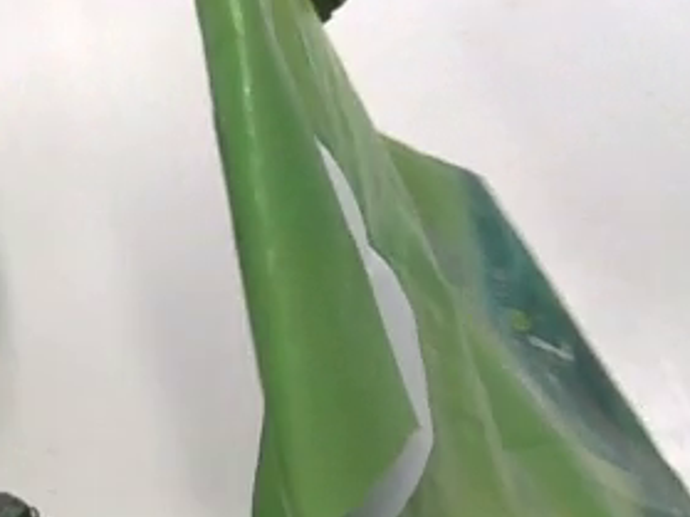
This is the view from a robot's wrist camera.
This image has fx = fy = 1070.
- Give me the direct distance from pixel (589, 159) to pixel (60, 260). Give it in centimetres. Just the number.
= 23.7
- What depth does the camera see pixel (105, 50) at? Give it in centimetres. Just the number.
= 55.4
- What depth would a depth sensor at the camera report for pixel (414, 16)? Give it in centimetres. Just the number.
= 50.4
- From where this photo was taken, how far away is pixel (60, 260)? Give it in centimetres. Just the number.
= 49.4
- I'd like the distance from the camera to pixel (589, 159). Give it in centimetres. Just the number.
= 44.3
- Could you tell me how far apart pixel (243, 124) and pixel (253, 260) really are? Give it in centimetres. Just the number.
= 1.4
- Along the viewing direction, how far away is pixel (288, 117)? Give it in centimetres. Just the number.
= 11.2
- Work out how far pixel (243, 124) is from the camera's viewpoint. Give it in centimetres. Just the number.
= 11.1
